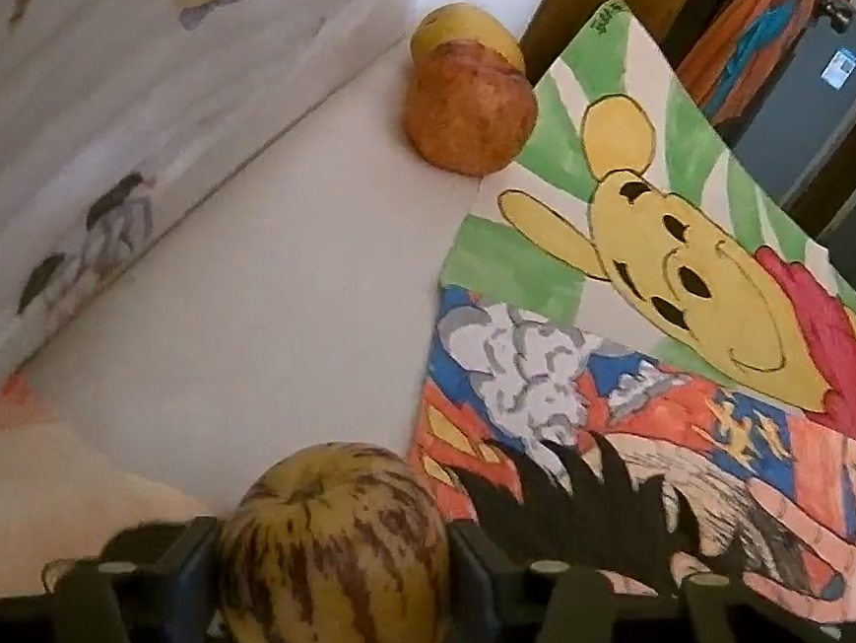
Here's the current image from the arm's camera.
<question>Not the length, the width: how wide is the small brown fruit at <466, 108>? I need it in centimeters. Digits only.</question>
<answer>6.0</answer>
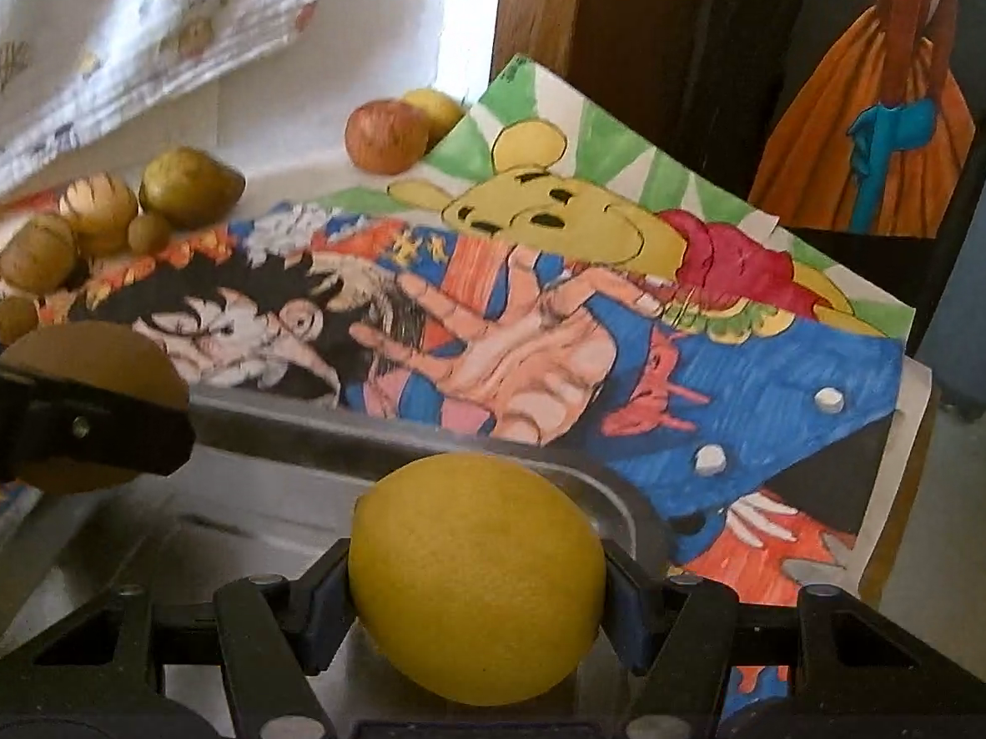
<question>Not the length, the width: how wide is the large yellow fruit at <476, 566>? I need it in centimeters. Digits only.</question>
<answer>4.9</answer>
